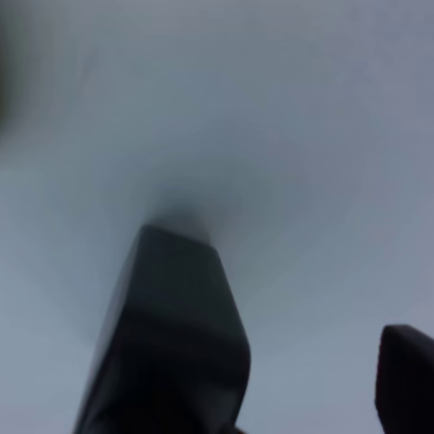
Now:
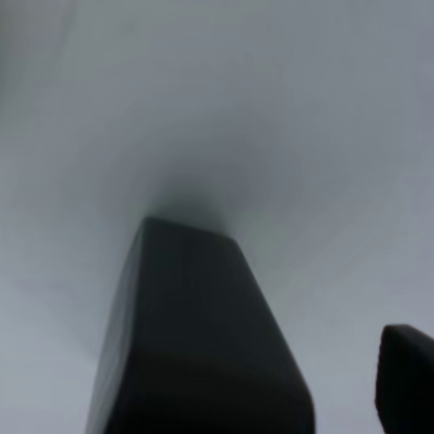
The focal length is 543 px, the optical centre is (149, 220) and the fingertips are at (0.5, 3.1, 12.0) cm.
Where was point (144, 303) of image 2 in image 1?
[134, 285]
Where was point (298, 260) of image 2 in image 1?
[271, 269]
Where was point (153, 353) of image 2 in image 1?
[139, 308]
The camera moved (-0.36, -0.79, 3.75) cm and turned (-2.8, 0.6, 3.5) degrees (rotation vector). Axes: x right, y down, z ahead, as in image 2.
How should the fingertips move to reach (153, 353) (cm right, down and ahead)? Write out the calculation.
Same point in image 1: (139, 308)
Lens distortion: small
Without the rotation = (139, 308) rotated by (2.8, -0.6, -3.5) degrees = (138, 282)
Parallax in y = 282 - 353 = -71 px
Pixels from centre = 282 - 220 = 62 px
Depth = (focal length · move down - pixels from centre · move ahead) / parallax = (543 · (-0.79) - 62 · 3.75) / (-71) = (-428.97 - 232.5) / (-71) = -661.47 / (-71) = 9.3 cm
Right of the camera = (x - centre x) · depth / focal length = (153 - 149) · 9.3 / 543 = 0.1 cm
Down from the camera = (y - centre y) · depth / focal length = (353 - 220) · 9.3 / 543 = 2.3 cm
Offset = (right, down, depth) - fingertips = (0.1, 2.3, 9.3) - (0.5, 3.1, 12.0) = (-0.4, -0.8, -2.7) cm
Would closing now pinch that exact spot? maybe
